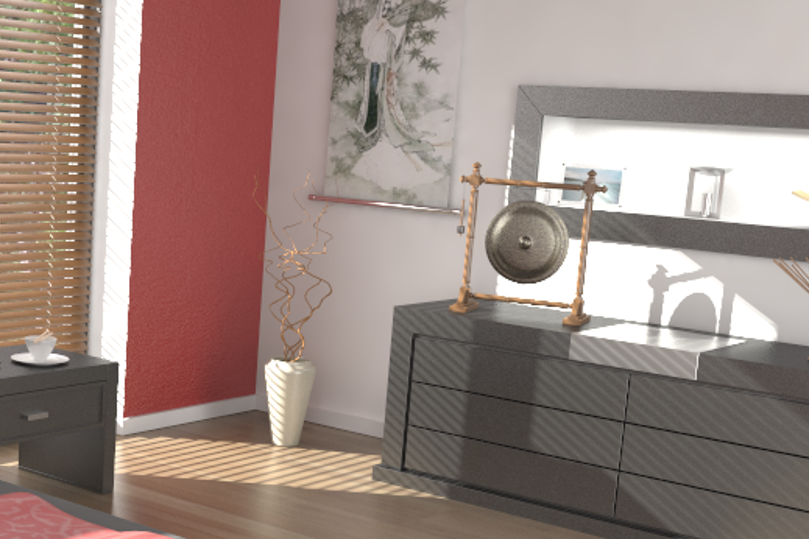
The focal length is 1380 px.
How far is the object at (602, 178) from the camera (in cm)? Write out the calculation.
Opposite edges: (563, 181), (622, 181)
Real size ≈ 20.7 cm
Apparent size = 622 - 563 = 59 px
Distance = focal length · real size / apparent size = 1380 · 20.7 / 59 = 484.2 cm
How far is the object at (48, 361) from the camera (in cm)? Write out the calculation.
Opposite edges: (10, 359), (69, 358)
Real size ≈ 18.3 cm
Apparent size = √((69 - 10)² + (359 - 358)²) = 59 px
Distance = focal length · real size / apparent size = 1380 · 18.3 / 59 = 428.0 cm
